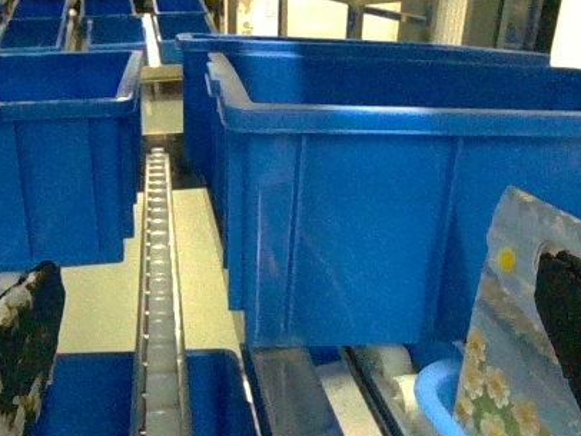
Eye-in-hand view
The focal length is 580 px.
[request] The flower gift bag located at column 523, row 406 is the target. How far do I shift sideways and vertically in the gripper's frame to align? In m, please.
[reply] 0.123 meters to the right and 0.182 meters down
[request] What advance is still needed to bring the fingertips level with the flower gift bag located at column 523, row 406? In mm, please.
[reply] 103 millimeters
